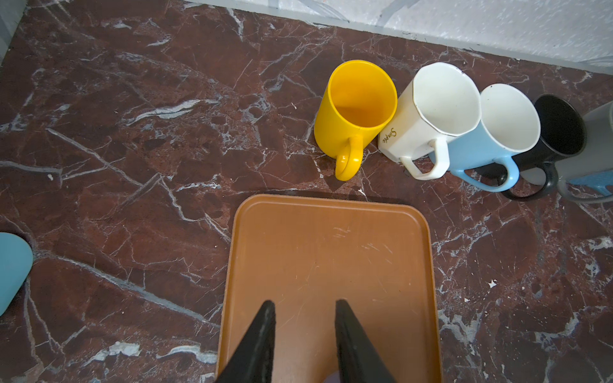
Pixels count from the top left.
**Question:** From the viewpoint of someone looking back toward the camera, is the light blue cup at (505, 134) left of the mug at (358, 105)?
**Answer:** Yes

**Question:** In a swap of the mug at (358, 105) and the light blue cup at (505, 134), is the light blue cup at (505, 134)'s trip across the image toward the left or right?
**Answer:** Left

